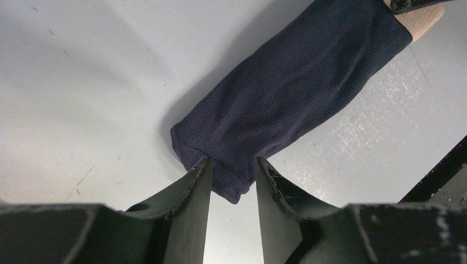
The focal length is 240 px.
the navy cloth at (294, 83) z distance from camera: 19 centimeters
L/R of the navy cloth w.r.t. gripper: Right
